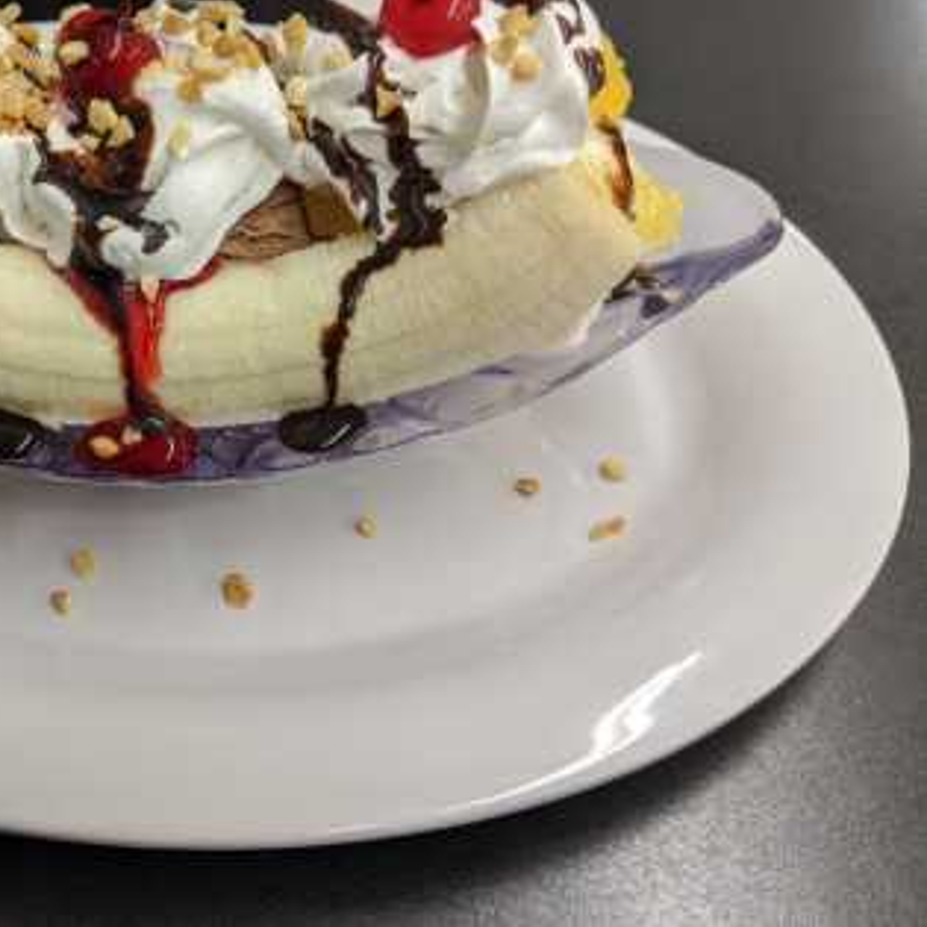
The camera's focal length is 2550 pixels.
**Question:** the depth at the swirled whipped cream at (448,89)? Give it in cm.
**Answer:** I'd say 44.4 centimetres.

